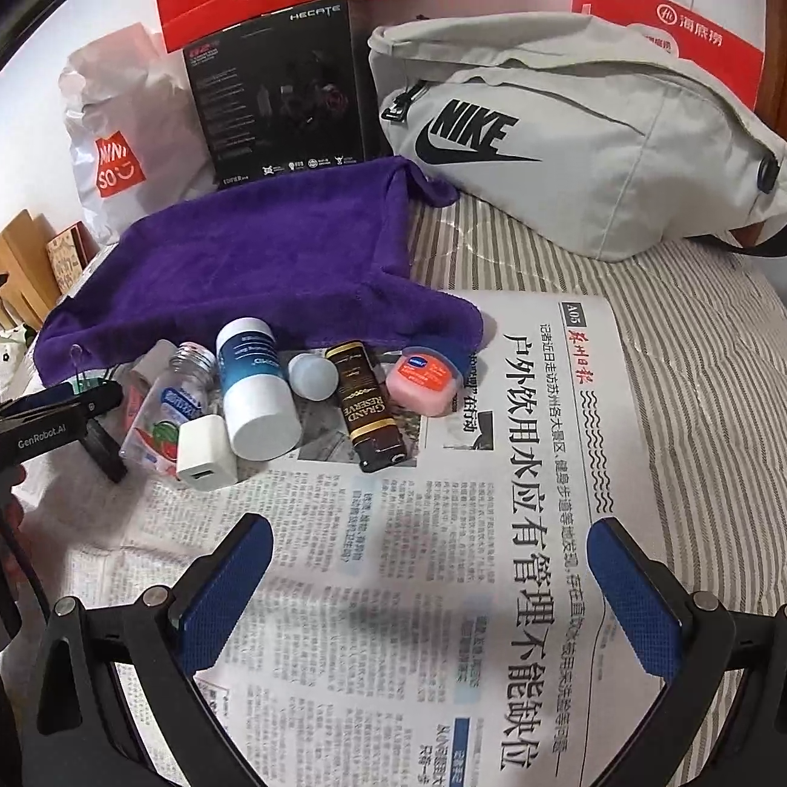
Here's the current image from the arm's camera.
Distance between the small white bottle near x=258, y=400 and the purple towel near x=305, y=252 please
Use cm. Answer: Roughly 16.6 cm
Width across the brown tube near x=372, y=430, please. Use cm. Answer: Roughly 2.1 cm
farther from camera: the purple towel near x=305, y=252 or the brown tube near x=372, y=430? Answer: The purple towel
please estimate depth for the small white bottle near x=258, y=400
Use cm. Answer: Roughly 15.7 cm
